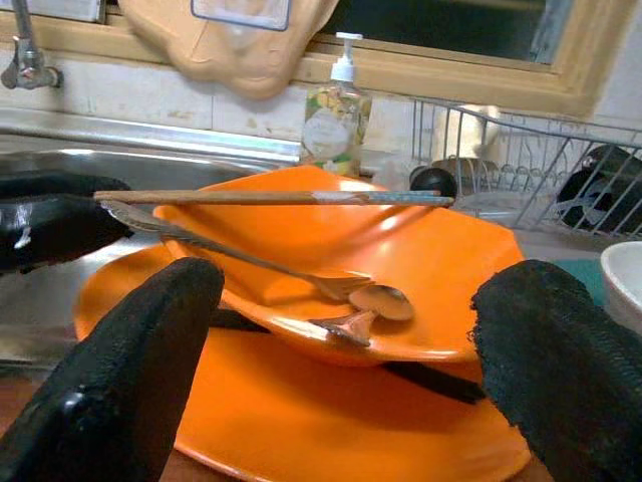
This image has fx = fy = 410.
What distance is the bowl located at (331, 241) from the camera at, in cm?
28.3 centimeters

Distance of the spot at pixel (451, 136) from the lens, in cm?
50.2 centimeters

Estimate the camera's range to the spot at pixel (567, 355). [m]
0.069 meters

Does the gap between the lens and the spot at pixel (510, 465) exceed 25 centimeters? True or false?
false

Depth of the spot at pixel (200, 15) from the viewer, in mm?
522 millimeters

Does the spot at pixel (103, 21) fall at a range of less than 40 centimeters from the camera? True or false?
false

